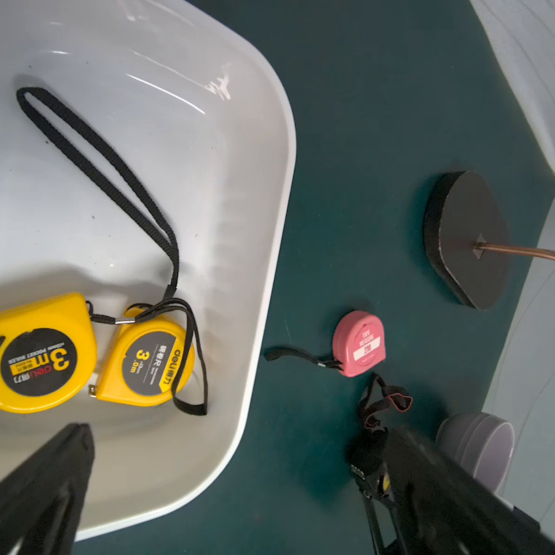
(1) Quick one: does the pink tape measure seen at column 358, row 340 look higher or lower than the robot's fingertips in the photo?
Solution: higher
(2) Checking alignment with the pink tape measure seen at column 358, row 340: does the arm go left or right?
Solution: right
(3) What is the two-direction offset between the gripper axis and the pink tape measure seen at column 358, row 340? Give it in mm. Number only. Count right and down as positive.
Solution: (114, 106)
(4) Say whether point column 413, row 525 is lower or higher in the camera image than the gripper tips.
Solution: lower
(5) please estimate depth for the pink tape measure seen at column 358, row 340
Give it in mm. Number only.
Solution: 302
